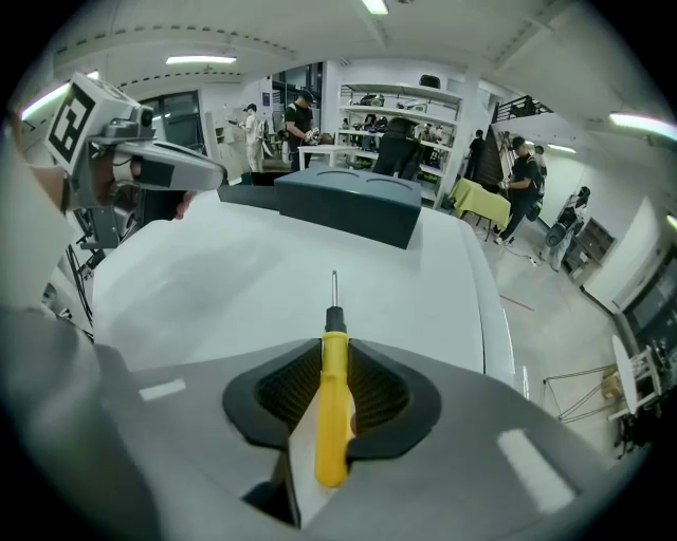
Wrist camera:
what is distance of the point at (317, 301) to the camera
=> 16.4cm
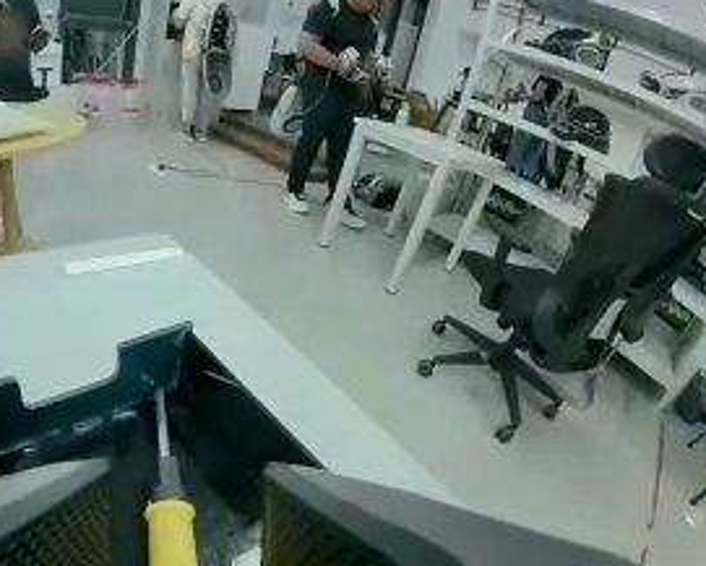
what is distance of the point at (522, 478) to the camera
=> 140.8cm
